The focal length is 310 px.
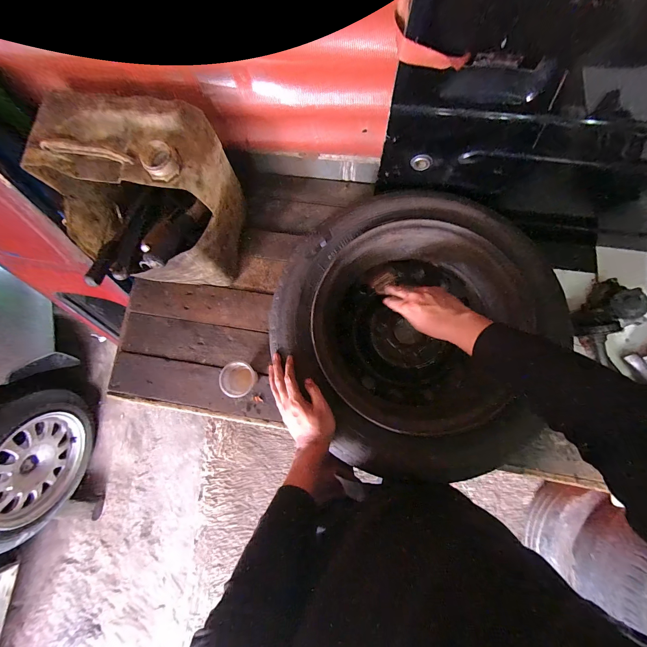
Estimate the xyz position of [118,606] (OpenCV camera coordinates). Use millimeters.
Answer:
(-850, 1172, 1273)

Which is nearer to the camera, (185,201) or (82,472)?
(185,201)

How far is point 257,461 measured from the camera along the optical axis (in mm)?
1278

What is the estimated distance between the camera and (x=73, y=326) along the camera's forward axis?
1339 millimetres

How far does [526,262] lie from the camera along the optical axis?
54.7cm

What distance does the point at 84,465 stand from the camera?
138.2cm

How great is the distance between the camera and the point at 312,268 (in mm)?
575

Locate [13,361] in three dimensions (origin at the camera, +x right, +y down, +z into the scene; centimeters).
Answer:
(-108.8, 13.3, 108.1)

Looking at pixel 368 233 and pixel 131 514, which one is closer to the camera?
pixel 368 233

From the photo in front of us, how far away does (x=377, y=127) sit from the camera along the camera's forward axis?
58.9 centimetres

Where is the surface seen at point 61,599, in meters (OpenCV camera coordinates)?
(-1.071, 1.129, 1.255)

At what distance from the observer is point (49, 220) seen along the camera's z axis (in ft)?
1.992

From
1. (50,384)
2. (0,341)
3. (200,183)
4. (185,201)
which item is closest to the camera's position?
(200,183)

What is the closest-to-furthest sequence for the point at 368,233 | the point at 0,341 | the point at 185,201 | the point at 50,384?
the point at 368,233
the point at 185,201
the point at 0,341
the point at 50,384

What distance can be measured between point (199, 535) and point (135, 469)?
42.4cm

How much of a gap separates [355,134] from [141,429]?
4.839 feet

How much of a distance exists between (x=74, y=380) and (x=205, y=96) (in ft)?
4.398

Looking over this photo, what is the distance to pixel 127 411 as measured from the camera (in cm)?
142.0

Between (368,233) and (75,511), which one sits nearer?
(368,233)

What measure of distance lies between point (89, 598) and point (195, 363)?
134.7cm

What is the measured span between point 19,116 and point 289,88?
20.51 inches

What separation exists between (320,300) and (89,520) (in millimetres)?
1523

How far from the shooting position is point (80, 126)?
1.673 feet
